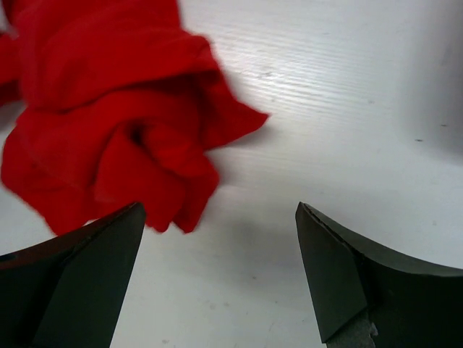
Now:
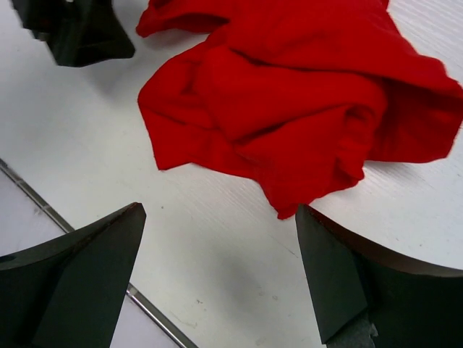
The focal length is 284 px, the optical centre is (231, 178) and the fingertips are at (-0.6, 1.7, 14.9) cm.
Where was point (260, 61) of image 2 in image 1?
[63, 109]
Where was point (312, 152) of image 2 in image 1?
[138, 176]
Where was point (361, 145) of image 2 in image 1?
[177, 147]
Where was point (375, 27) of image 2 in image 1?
[123, 34]
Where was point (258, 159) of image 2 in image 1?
[110, 199]
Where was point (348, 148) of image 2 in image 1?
[166, 156]
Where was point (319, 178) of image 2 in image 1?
[166, 193]
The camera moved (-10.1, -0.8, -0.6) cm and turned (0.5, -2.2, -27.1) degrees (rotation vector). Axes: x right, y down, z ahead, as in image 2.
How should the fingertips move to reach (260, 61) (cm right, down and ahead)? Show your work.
In image 1: (63, 109)
Lens distortion: small
Without the rotation = (63, 109) rotated by (-0.5, 2.2, 27.1) degrees = (125, 48)
Shift in x = 125 - 260 = -135 px
Pixels from centre = 125 - 231 = -106 px
Depth = (focal length * move right - pixels from centre * move ahead) / shift = (284 * (-10.1) - (-106) * (-0.6)) / (-135) = (-2868.4 - 63.6) / (-135) = -2932 / (-135) = 21.7 cm
Right of the camera = (x - centre x) * depth / focal length = (260 - 231) * 21.7 / 284 = 2.2 cm
Down from the camera = (y - centre y) * depth / focal length = (61 - 178) * 21.7 / 284 = -8.9 cm
From the fingertips = (right, down, depth) - fingertips = (2.2, -8.9, 21.7) - (-0.6, 1.7, 14.9) = (2.8, -10.6, 6.8) cm
Between the fingers? no
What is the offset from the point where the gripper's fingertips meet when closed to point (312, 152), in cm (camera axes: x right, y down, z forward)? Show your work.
In image 1: (138, 176)
Lens distortion: small
Without the rotation = (138, 176) rotated by (-0.5, 2.2, 27.1) degrees = (160, 139)
Shift in x = 160 - 312 = -152 px
Pixels from centre = 160 - 231 = -71 px
Depth = (focal length * move right - pixels from centre * move ahead) / shift = (284 * (-10.1) - (-71) * (-0.6)) / (-152) = (-2868.4 - 42.6) / (-152) = -2911 / (-152) = 19.2 cm
Right of the camera = (x - centre x) * depth / focal length = (312 - 231) * 19.2 / 284 = 5.5 cm
Down from the camera = (y - centre y) * depth / focal length = (152 - 178) * 19.2 / 284 = -1.8 cm
From the fingertips = (right, down, depth) - fingertips = (5.5, -1.8, 19.2) - (-0.6, 1.7, 14.9) = (6.1, -3.5, 4.3) cm
Between the fingers? no
